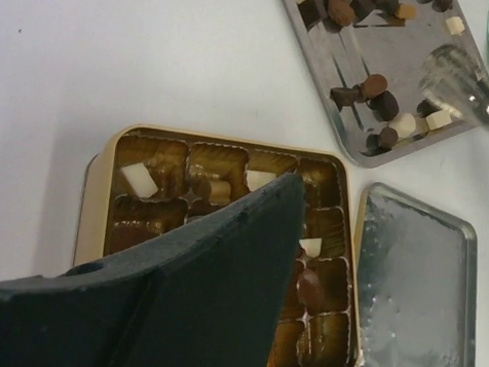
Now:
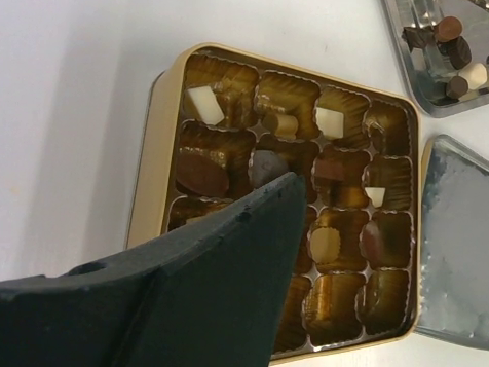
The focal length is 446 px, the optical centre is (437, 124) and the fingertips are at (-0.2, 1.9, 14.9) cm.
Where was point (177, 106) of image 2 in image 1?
[110, 184]
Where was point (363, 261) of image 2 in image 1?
[301, 308]
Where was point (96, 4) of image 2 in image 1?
[28, 100]
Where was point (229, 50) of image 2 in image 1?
[159, 129]
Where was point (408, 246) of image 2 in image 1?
[346, 290]
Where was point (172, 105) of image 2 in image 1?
[105, 184]
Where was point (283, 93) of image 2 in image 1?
[215, 161]
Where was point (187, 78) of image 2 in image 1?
[119, 158]
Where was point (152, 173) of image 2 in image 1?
[89, 250]
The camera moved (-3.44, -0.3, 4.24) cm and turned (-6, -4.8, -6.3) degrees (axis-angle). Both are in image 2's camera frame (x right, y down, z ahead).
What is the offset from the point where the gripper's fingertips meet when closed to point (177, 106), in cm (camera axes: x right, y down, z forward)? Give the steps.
Same point in image 1: (110, 184)
Lens distortion: too large to triangulate
Depth by eye ~ 23.7 cm
Right of the camera ~ -14.0 cm
Down from the camera ~ -0.9 cm
From the fingertips = (right, down, depth) - fingertips = (-14.0, -0.9, 23.7) - (-0.2, 1.9, 14.9) = (-13.8, -2.8, 8.8) cm
Is that point where the fingertips would close? no
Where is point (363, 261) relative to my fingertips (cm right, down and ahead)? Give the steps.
Same point in image 1: (301, 308)
Lens distortion: small
Without the rotation = (301, 308) rotated by (6, 4.8, 6.3) degrees = (329, 239)
Parallax in x = 329 - 363 = -34 px
Pixels from centre = 329 - 437 = -108 px
Depth = (focal length * move right - pixels from centre * move ahead) / parallax = (446 * (-3.44) - (-108) * 4.24) / (-34) = (-1534.24 - (-457.92)) / (-34) = -1076.32 / (-34) = 31.7 cm
Right of the camera = (x - centre x) * depth / focal length = (363 - 437) * 31.7 / 446 = -5.3 cm
Down from the camera = (y - centre y) * depth / focal length = (261 - 124) * 31.7 / 446 = 9.7 cm
From the fingertips = (right, down, depth) - fingertips = (-5.3, 9.7, 31.7) - (-0.2, 1.9, 14.9) = (-5.1, 7.8, 16.8) cm
Is that point where the fingertips would close? no
